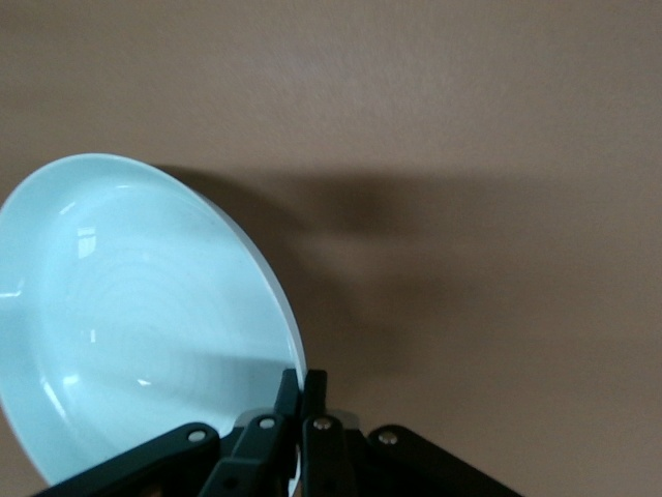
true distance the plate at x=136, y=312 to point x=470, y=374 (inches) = 7
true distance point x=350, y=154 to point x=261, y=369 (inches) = 4
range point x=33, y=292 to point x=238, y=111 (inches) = 5
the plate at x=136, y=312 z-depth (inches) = 7
